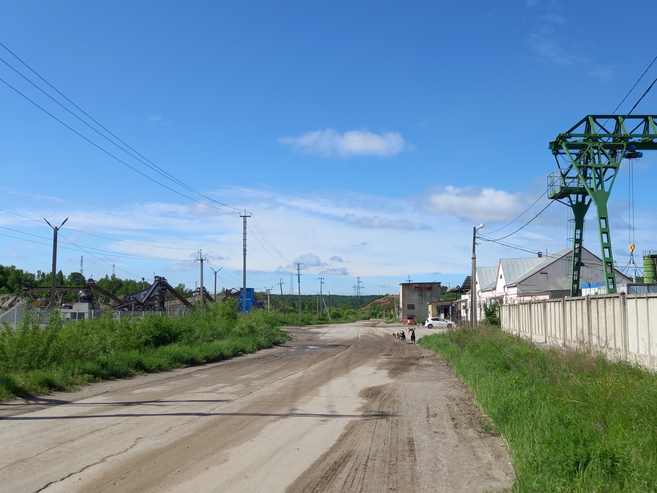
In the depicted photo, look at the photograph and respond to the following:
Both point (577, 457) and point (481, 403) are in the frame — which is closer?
point (577, 457)

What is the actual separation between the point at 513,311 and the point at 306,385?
676 inches

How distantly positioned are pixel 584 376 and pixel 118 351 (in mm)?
16634

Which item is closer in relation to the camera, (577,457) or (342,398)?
(577,457)

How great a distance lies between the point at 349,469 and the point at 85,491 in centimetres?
312

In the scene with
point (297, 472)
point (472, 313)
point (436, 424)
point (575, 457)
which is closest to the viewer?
point (575, 457)

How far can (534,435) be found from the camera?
750cm

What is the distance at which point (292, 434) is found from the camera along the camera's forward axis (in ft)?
32.2

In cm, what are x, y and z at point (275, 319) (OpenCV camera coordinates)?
(-442, 623, 4987)

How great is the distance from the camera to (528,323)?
26.4 metres

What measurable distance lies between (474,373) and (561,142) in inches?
622

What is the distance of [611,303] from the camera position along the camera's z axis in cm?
1477

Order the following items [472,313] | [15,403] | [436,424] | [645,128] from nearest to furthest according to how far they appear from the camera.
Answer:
1. [436,424]
2. [15,403]
3. [645,128]
4. [472,313]

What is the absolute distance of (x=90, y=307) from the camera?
43.3m

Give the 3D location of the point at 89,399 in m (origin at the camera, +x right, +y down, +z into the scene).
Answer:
(-5.42, 3.51, 13.90)

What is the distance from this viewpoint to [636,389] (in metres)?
8.64

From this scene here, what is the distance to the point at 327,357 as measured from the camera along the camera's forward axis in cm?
2912

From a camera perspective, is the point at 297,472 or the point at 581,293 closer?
the point at 297,472

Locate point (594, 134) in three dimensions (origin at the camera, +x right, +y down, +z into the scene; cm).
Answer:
(1271, -533, 2664)

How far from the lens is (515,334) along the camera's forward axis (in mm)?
28910

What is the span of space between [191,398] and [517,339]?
15549mm

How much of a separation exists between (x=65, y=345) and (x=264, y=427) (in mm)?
10292

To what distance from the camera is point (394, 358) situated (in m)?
29.1
